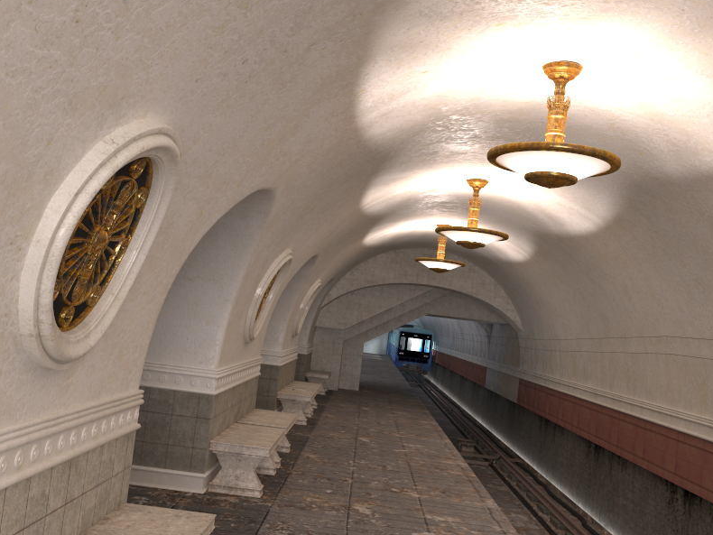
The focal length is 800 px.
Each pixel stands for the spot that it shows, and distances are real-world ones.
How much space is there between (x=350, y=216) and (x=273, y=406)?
418cm

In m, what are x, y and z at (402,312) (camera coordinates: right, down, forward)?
(1.28, 1.25, 22.13)

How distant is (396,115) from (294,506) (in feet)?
12.7

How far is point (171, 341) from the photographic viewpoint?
314 inches

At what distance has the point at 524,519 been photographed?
13817 millimetres

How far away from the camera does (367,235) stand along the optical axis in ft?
49.4

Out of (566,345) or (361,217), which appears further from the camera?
(566,345)

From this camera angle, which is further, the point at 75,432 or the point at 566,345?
the point at 566,345

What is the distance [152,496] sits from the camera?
7.48 m

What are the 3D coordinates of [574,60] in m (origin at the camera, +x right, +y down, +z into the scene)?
(1.66, -1.57, 6.12)

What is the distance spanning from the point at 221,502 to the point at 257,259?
2.40m

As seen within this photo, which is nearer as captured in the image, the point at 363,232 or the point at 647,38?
the point at 647,38

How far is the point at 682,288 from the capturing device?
963cm

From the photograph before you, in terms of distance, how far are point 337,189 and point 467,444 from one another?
13.0 m

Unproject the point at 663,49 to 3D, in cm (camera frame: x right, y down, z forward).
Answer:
(213, -151, 558)

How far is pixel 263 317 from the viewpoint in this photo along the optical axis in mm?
10077

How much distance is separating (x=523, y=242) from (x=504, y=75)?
27.6 feet

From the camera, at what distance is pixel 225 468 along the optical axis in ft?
26.4

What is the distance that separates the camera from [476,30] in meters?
5.39

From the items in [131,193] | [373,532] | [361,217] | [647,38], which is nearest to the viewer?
[131,193]

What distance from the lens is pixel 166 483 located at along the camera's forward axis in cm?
788

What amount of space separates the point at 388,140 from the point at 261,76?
365 centimetres

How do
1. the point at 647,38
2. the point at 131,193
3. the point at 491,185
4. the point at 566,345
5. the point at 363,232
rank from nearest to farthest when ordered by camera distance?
1. the point at 131,193
2. the point at 647,38
3. the point at 491,185
4. the point at 363,232
5. the point at 566,345
